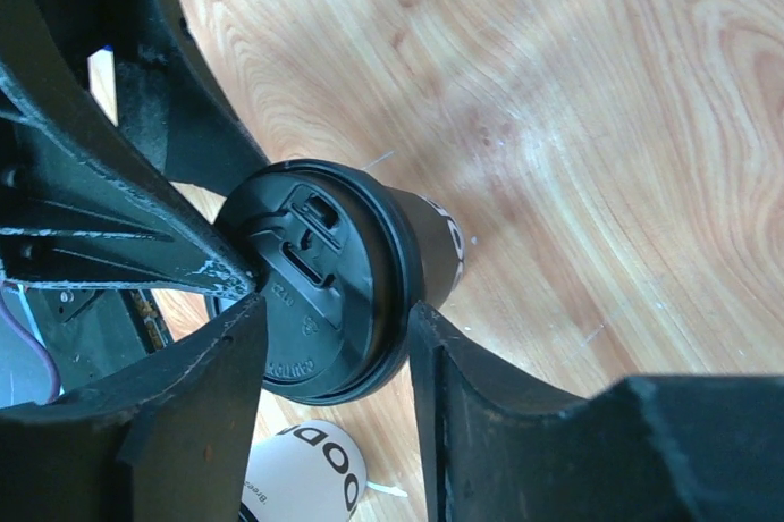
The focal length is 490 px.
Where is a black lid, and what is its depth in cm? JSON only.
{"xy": [315, 224], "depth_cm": 15.6}
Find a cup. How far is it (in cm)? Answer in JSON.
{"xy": [305, 481], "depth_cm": 24.8}
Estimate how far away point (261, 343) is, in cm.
13.9
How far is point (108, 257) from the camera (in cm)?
16.8
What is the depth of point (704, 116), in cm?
20.6
